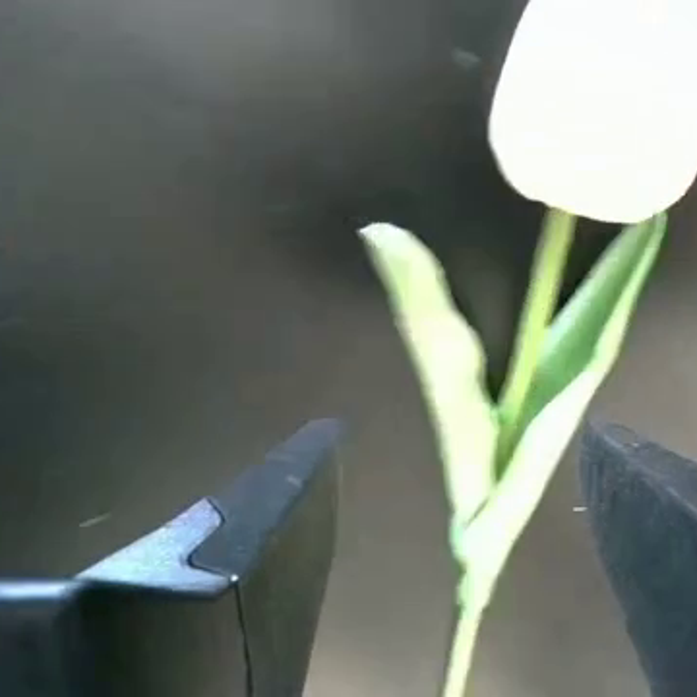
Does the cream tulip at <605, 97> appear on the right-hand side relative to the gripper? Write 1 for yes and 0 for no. 1
